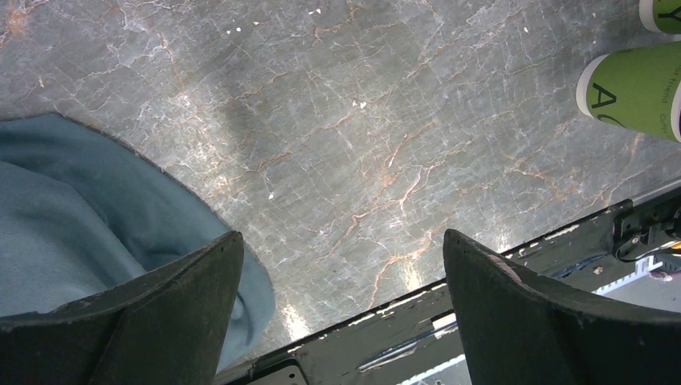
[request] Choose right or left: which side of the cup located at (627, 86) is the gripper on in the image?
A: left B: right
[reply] A
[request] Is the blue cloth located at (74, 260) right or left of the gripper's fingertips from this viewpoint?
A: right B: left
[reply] B
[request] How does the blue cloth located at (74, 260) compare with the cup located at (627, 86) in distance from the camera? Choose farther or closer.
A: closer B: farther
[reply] A
